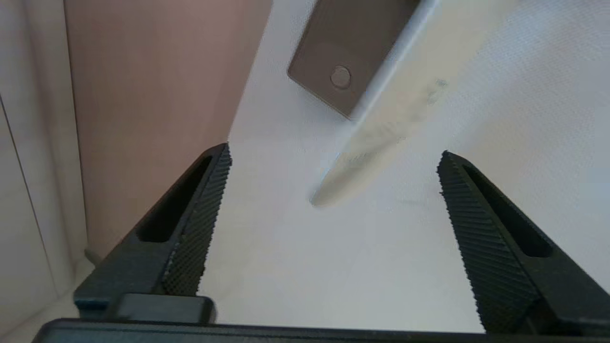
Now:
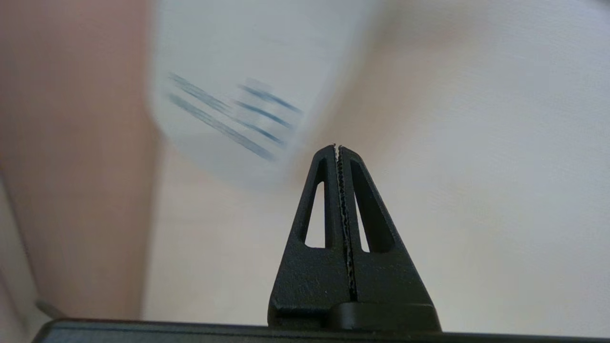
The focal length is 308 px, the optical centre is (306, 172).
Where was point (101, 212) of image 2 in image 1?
[165, 167]
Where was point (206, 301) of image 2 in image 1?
[259, 259]
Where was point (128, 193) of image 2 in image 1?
[196, 149]
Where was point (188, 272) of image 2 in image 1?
[246, 228]
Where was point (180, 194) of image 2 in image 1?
[256, 148]
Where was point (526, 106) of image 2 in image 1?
out of view
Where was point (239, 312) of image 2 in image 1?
[290, 273]
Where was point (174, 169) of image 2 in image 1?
[255, 123]
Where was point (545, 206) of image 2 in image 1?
out of view
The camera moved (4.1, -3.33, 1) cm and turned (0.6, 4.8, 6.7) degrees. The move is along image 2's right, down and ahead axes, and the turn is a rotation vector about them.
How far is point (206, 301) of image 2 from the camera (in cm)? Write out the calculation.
In image 1: (259, 259)
Lens distortion: small
Without the rotation = (259, 259) rotated by (-0.6, -4.8, -6.7) degrees = (243, 270)
Shift in x = 243 − 206 = 37 px
Pixels from centre = 243 − 306 = -63 px
Depth = (focal length × move right − pixels from centre × move ahead) / shift = (308 × 4.1 − (-63) × 1) / 37 = (1262.8 − (-63)) / 37 = 1325.8 / 37 = 35.8 cm
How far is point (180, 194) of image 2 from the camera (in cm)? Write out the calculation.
In image 1: (256, 148)
Lens distortion: small
Without the rotation = (256, 148) rotated by (-0.6, -4.8, -6.7) degrees = (227, 158)
Shift in x = 227 − 180 = 47 px
Pixels from centre = 227 − 306 = -79 px
Depth = (focal length × move right − pixels from centre × move ahead) / shift = (308 × 4.1 − (-79) × 1) / 47 = (1262.8 − (-79)) / 47 = 1341.8 / 47 = 28.5 cm
